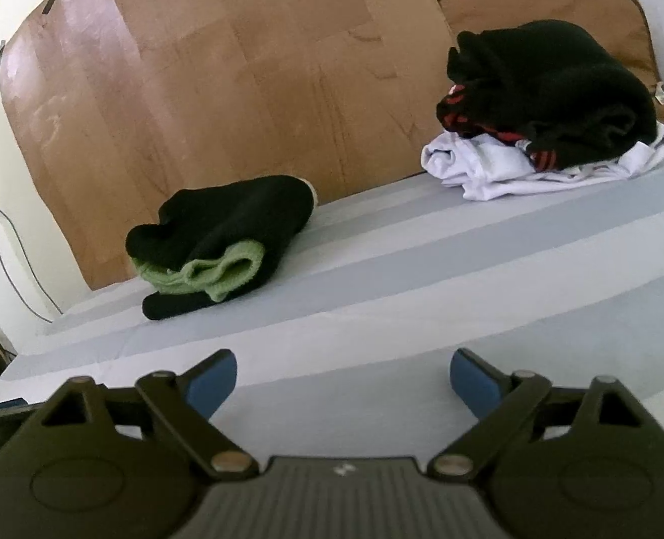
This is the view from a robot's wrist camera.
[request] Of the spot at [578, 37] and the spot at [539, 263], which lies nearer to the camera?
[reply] the spot at [539, 263]
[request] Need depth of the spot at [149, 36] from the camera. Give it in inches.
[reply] 17.5 inches
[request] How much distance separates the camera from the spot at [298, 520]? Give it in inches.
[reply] 1.8 inches
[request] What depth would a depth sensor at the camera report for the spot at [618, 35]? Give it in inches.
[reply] 13.6 inches
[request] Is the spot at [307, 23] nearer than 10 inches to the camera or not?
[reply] no
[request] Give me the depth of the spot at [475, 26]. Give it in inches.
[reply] 15.3 inches
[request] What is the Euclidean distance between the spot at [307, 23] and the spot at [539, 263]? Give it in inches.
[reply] 17.0 inches
